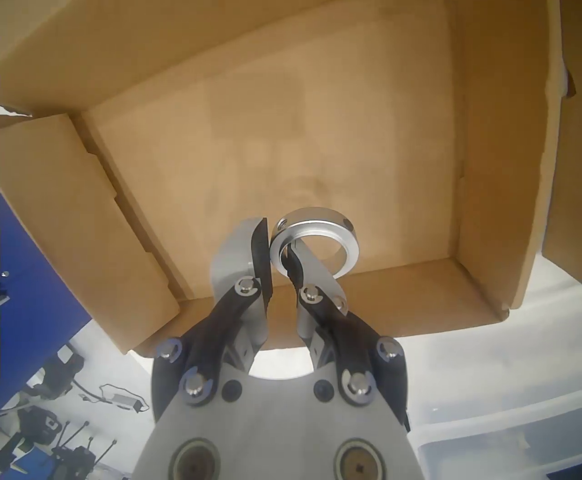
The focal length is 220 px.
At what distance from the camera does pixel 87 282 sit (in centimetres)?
17.1

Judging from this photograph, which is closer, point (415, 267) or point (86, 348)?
point (415, 267)

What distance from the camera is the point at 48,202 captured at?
0.15 m

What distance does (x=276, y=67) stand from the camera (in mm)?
144

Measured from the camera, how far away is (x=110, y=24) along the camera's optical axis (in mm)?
108

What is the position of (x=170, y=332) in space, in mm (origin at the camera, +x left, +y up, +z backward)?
(111, -93, -212)

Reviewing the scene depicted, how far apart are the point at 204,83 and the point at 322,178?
4.38 inches

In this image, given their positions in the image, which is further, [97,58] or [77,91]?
[77,91]

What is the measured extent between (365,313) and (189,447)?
6.20 inches

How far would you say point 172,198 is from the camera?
0.20 m

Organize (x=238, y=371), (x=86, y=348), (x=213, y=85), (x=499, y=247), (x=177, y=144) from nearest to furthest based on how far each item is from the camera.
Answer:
(x=238, y=371) → (x=499, y=247) → (x=213, y=85) → (x=177, y=144) → (x=86, y=348)

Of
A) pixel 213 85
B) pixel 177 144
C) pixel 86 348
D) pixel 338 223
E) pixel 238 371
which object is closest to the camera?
pixel 238 371

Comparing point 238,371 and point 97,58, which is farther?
point 97,58

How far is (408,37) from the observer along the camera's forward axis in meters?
0.13

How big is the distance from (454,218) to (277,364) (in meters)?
0.27

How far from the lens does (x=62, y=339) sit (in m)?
0.73

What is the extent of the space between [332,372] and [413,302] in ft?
0.46

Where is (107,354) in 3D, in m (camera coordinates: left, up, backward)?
(1.398, -0.921, -1.652)

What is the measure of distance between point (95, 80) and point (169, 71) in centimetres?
5.3

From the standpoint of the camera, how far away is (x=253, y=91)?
15.2 centimetres

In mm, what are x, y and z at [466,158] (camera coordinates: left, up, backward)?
(-128, 56, -144)

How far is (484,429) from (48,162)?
1.802ft

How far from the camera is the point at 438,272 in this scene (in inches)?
7.19
